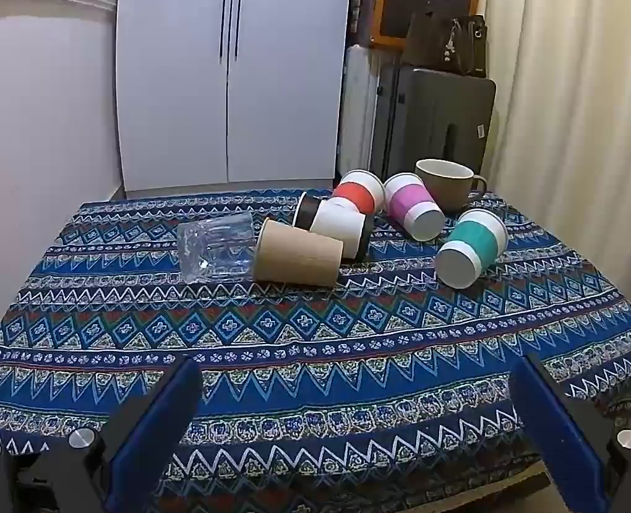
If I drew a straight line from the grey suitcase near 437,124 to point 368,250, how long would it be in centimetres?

90.1 cm

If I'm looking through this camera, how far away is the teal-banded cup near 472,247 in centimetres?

39.8 cm

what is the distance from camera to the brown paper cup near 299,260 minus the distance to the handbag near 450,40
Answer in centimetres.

-67.8 cm

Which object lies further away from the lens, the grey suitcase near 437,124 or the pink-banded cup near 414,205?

the grey suitcase

